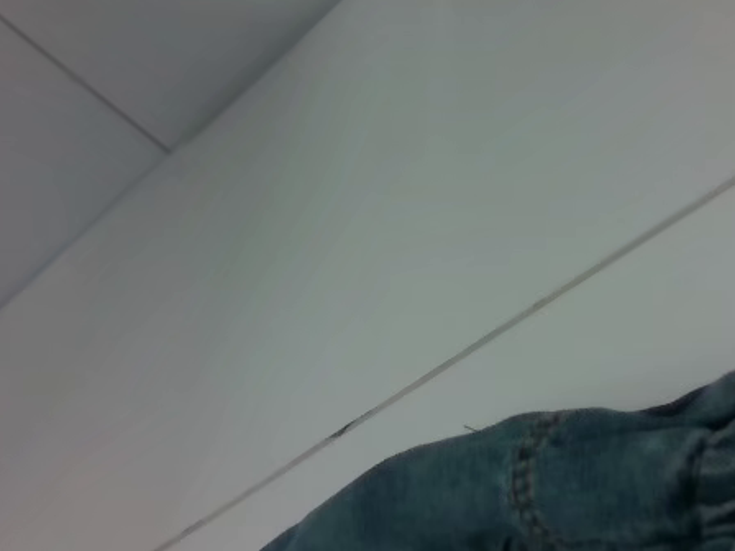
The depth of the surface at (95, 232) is 1.086 meters.
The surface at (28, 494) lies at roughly 0.722 meters from the camera.
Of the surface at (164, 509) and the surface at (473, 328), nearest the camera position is the surface at (473, 328).
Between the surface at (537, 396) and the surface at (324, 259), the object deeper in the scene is the surface at (324, 259).
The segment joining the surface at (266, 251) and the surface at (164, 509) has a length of 0.191 meters.
